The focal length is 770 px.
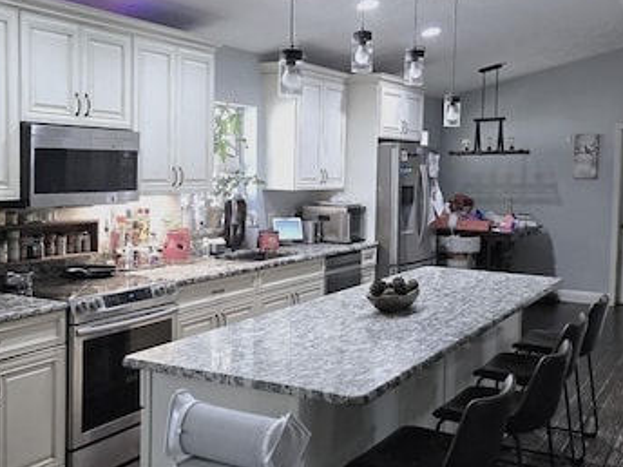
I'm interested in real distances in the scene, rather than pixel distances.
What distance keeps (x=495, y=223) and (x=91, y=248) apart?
186 inches

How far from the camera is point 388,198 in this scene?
6.47 meters

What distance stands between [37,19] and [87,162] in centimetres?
75

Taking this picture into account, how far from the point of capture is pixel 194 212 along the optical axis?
5325 mm

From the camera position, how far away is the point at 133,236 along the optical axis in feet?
15.5

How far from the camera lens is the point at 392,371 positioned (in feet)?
7.77

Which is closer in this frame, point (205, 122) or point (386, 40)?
point (205, 122)

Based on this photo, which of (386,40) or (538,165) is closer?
(386,40)

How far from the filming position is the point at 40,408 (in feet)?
11.2

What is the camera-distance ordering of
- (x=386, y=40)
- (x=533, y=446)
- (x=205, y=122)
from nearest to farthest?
(x=533, y=446) < (x=205, y=122) < (x=386, y=40)

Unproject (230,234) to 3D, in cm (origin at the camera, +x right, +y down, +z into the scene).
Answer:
(-58, 1, 555)

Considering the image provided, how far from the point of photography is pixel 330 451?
100 inches

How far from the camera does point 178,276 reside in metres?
4.28

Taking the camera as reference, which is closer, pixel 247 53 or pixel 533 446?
pixel 533 446

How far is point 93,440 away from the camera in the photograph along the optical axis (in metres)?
3.66

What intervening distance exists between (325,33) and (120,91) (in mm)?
1946

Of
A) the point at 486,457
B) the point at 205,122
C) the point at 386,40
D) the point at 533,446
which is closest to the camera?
the point at 486,457

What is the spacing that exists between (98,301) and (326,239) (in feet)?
9.70

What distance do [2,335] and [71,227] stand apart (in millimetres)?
1255

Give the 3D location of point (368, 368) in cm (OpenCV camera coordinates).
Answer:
(18, 42, 241)

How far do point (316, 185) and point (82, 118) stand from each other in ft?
8.08

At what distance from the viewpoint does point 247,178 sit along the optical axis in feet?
18.9

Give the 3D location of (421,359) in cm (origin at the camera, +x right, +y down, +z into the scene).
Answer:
(36, 41, 252)
